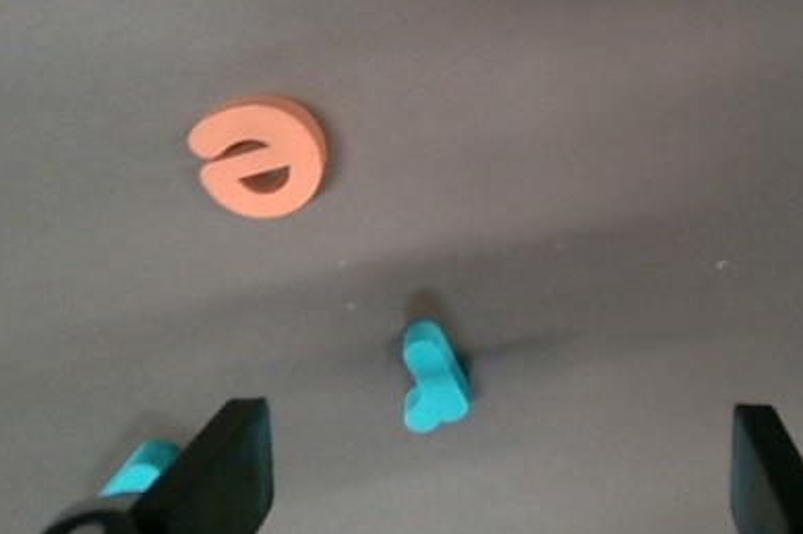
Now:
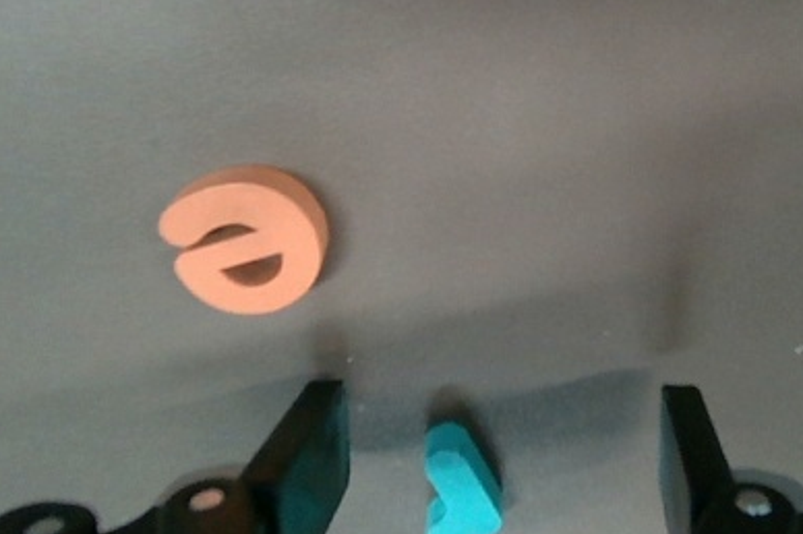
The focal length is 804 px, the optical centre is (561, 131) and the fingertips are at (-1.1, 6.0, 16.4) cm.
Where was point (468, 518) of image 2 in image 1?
[440, 404]
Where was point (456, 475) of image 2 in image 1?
[430, 368]
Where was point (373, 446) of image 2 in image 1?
[362, 340]
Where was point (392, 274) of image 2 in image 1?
[380, 191]
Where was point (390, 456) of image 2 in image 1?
[374, 349]
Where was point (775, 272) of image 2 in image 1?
[701, 199]
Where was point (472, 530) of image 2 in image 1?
[443, 414]
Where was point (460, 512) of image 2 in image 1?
[433, 399]
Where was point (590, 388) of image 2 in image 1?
[547, 293]
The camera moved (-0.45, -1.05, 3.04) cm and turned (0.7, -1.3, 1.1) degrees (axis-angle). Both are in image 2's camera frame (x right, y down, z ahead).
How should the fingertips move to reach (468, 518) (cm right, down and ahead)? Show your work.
Match in image 1: (440, 404)
Lens distortion: small
Without the rotation = (440, 404) rotated by (-0.7, 1.3, -1.1) degrees = (463, 416)
Shift in y = 416 - 518 = -102 px
Pixels from centre = 416 - 131 = 285 px
Depth = (focal length * move down - pixels from centre * move ahead) / shift = (804 * (-1.05) - 285 * 3.04) / (-102) = (-844.2 - 866.4) / (-102) = -1710.6 / (-102) = 16.8 cm
Right of the camera = (x - centre x) * depth / focal length = (468 - 561) * 16.8 / 804 = -1.9 cm
Down from the camera = (y - centre y) * depth / focal length = (518 - 131) * 16.8 / 804 = 8.1 cm
From the fingertips = (right, down, depth) - fingertips = (-1.9, 8.1, 16.8) - (-1.1, 6.0, 16.4) = (-0.8, 2.1, 0.4) cm
Is that point where the fingertips would close? no
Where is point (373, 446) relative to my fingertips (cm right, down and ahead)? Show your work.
Match in image 1: (362, 340)
Lens distortion: small
Without the rotation = (362, 340) rotated by (-0.7, 1.3, -1.1) degrees = (385, 353)
Shift in y = 353 - 446 = -93 px
Pixels from centre = 353 - 131 = 222 px
Depth = (focal length * move down - pixels from centre * move ahead) / shift = (804 * (-1.05) - 222 * 3.04) / (-93) = (-844.2 - 674.88) / (-93) = -1519.08 / (-93) = 16.3 cm
Right of the camera = (x - centre x) * depth / focal length = (373 - 561) * 16.3 / 804 = -3.8 cm
Down from the camera = (y - centre y) * depth / focal length = (446 - 131) * 16.3 / 804 = 6.4 cm
From the fingertips = (right, down, depth) - fingertips = (-3.8, 6.4, 16.3) - (-1.1, 6.0, 16.4) = (-2.7, 0.4, -0.1) cm
Is that point where the fingertips would close? maybe
